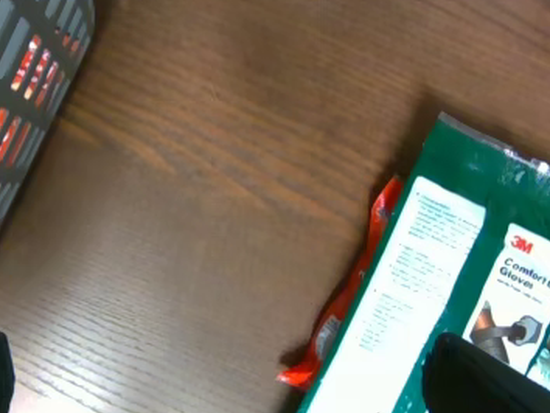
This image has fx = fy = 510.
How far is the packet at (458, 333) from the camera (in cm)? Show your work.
True size ≈ 12.4 cm
Edge pixels: (363, 287), (529, 367)
Size in the image = √((529 - 363)² + (367 - 287)²) = 184 px
Distance = focal length × true size / size in the image = 510 × 12.4 / 184 = 34.4 cm
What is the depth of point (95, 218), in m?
0.37
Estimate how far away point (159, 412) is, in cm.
36.1
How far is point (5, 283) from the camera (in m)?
0.36
